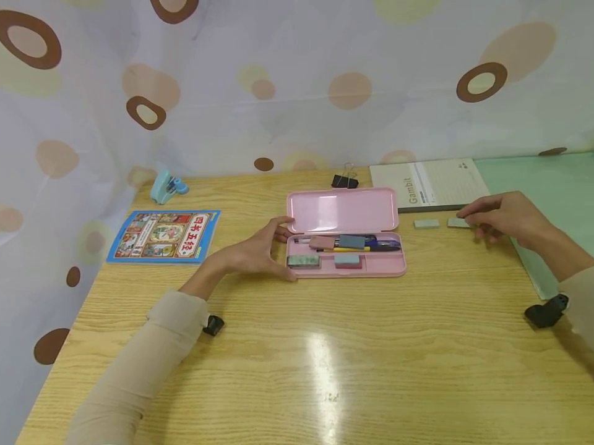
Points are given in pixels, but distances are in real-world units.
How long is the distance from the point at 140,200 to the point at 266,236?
37.4 centimetres

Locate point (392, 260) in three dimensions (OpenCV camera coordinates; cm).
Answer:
(15.9, 7.1, 51.6)

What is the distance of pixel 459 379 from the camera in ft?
1.331

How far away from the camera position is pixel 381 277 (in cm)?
50.8

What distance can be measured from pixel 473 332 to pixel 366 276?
0.554ft

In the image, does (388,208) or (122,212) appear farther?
(122,212)

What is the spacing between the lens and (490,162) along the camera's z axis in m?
0.642

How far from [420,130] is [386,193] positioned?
16.4 cm

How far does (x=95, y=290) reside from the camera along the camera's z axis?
0.567 metres

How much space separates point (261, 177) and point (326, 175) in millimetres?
149

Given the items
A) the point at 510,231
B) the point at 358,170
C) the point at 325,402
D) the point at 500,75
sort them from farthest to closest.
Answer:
the point at 358,170, the point at 500,75, the point at 510,231, the point at 325,402

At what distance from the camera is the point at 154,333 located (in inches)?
15.19

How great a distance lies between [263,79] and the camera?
518 mm

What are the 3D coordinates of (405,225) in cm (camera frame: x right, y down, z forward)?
(19.8, 0.5, 56.5)

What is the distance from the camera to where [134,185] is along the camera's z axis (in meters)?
0.713

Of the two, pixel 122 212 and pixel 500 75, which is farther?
pixel 122 212

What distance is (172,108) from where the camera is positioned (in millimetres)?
565

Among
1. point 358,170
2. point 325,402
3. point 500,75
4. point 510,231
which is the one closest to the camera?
point 325,402

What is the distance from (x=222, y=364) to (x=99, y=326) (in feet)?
0.783

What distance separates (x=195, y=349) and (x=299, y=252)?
0.795 feet

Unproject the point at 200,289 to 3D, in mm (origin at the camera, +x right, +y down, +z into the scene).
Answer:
(-138, 106, 433)

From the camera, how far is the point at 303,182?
68.1 centimetres

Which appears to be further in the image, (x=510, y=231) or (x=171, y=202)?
(x=171, y=202)
